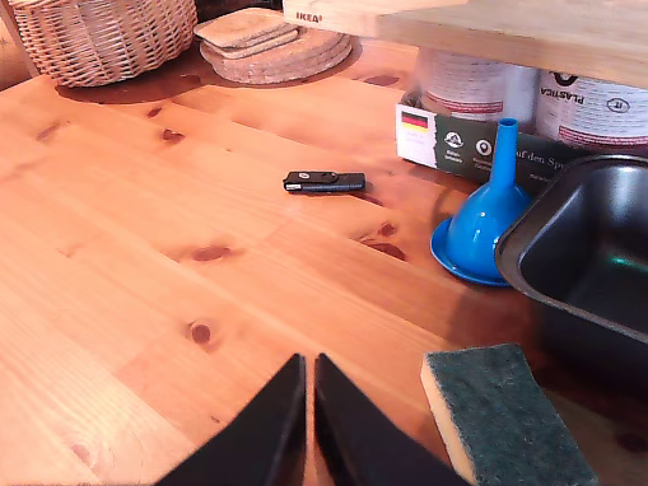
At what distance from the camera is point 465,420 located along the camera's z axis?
0.285m

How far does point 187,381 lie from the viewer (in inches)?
14.18

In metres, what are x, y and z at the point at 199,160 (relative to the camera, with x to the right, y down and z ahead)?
(-0.127, -0.084, 0.585)

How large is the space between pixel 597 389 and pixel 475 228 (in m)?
0.121

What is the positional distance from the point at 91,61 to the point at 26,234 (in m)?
0.322

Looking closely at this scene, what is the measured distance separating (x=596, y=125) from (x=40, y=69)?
0.696m

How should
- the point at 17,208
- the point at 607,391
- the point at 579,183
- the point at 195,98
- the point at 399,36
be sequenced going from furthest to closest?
the point at 195,98
the point at 17,208
the point at 399,36
the point at 579,183
the point at 607,391

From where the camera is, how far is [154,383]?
363 mm

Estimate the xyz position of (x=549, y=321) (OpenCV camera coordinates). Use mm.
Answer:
(115, 40, 302)

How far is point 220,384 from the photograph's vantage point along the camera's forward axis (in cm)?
35.5

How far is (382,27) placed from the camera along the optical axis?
16.83 inches

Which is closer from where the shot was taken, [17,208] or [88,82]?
[17,208]

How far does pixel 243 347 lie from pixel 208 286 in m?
0.072

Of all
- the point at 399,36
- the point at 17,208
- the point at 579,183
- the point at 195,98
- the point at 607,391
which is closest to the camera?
the point at 607,391

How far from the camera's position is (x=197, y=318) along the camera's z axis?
1.323 feet

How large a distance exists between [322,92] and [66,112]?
1.091 feet

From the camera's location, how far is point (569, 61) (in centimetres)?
34.3

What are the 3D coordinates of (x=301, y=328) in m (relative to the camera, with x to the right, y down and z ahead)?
(-0.015, 0.057, 0.382)

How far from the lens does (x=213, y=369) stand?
365 millimetres

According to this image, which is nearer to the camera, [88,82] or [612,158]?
[612,158]

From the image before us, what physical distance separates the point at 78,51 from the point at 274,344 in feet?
1.824

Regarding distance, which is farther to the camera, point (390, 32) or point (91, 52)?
point (91, 52)

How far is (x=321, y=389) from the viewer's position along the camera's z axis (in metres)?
0.111
